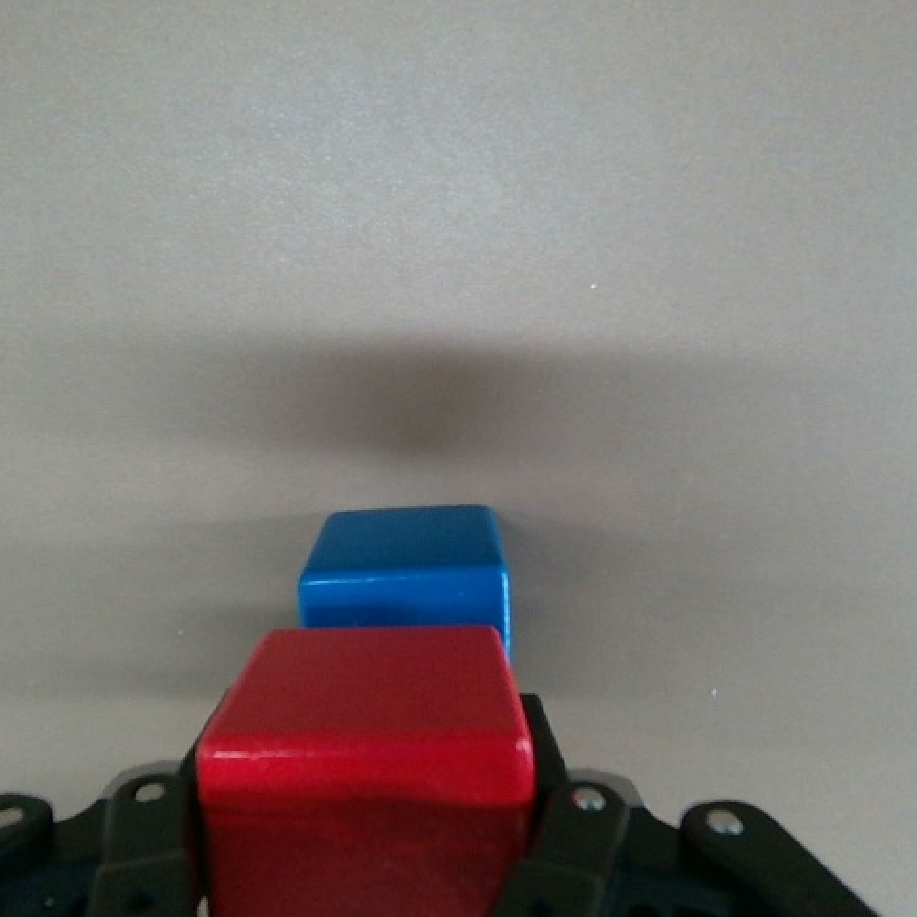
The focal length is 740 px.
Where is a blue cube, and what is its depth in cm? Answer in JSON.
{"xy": [423, 564], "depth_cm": 17.7}
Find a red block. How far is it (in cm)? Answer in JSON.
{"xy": [367, 765], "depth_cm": 11.2}
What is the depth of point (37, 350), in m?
0.203
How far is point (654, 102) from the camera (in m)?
0.191
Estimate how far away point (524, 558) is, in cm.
22.1
